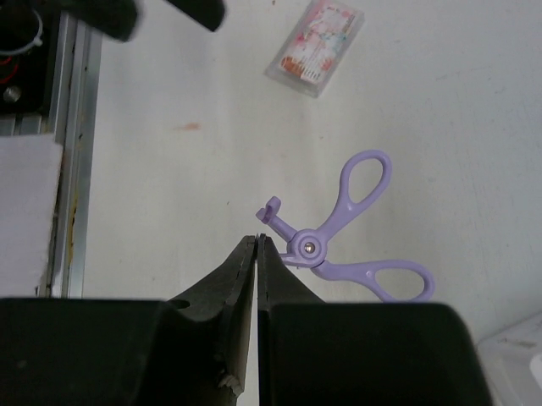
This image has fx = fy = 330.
how far away is point (121,217) from the camera in this shot
Use mm. Tell me briefly.
In camera coordinates, point (121,217) has a depth of 331 mm.
how far away is point (436,264) from the camera in this shot
Use mm. Tell me briefly.
In camera coordinates, point (436,264) has a depth of 312 mm.
how far away is point (135,39) from the camera in this shot
Use mm. Tell me briefly.
In camera coordinates, point (135,39) has a depth of 386 mm.
how far away is point (344,275) from the camera in this shot
Use mm. Tell me briefly.
In camera coordinates, point (344,275) has a depth of 166 mm.
how far away is point (479,260) from the camera in this shot
Use mm. Tell me briefly.
In camera coordinates, point (479,260) has a depth of 311 mm.
